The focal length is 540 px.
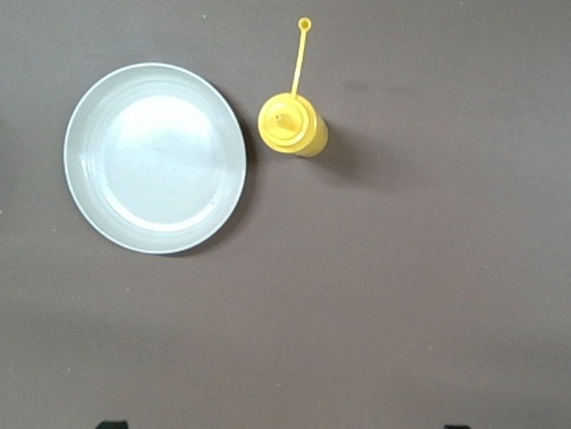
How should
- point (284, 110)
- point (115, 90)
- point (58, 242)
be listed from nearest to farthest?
point (284, 110) → point (115, 90) → point (58, 242)

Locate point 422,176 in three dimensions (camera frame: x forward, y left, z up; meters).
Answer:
(0.551, -0.143, 0.039)

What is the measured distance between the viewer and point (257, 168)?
58.1 cm

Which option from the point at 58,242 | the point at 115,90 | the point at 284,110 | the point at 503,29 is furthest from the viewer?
the point at 58,242

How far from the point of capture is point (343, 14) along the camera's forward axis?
21.84 inches

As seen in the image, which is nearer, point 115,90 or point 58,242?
point 115,90

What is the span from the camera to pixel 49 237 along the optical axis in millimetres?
627

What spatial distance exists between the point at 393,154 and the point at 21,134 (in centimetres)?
41.3

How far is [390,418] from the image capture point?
575 millimetres

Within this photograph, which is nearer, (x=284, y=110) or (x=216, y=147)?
(x=284, y=110)

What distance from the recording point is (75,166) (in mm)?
591

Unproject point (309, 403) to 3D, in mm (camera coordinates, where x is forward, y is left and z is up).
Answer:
(589, -27, -212)

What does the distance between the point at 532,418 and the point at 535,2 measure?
1.424 feet

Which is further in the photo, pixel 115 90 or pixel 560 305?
pixel 115 90

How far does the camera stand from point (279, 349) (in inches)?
23.25

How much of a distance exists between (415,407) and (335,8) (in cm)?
43.2

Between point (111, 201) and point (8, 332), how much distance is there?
208 millimetres

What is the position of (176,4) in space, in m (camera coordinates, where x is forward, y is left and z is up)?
(0.584, 0.114, 0.220)

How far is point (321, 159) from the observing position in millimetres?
568

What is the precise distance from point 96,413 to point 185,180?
29.6 cm

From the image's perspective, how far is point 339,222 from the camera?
56.9cm

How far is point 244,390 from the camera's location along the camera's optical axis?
0.601m

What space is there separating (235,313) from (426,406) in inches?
9.21
